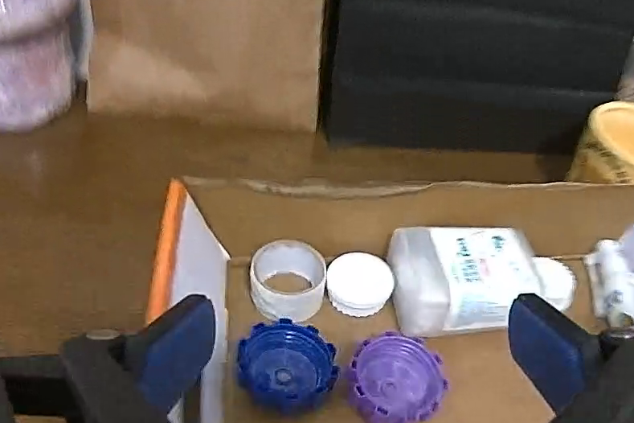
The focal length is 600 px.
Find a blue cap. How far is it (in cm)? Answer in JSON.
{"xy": [285, 367], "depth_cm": 30.0}
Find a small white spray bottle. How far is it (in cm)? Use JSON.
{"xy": [614, 287], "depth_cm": 37.0}
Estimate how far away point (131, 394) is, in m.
0.08
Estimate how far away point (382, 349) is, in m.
0.32
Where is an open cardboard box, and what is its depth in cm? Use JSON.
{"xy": [431, 189], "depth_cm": 36.3}
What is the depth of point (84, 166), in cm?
44.1
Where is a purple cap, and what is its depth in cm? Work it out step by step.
Location: (394, 380)
Edge pixels: (349, 362), (442, 402)
Apparent span = sqrt((442 - 349)^2 + (402 - 362)^2) = 101 px
Physical span ≈ 5.3 cm
Distance = focal length * physical span / apparent span = 600 * 5.3 / 101 = 31.5 cm
